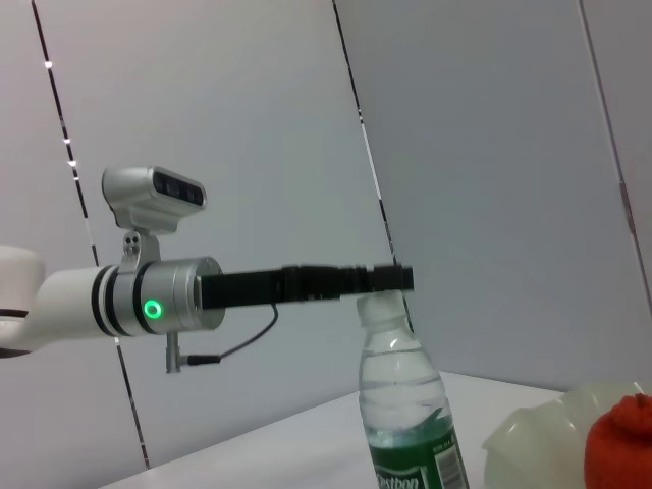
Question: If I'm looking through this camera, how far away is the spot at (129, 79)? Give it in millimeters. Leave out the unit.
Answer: 809

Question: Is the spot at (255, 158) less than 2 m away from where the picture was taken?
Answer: yes

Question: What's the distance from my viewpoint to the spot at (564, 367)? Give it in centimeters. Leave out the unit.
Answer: 68.4

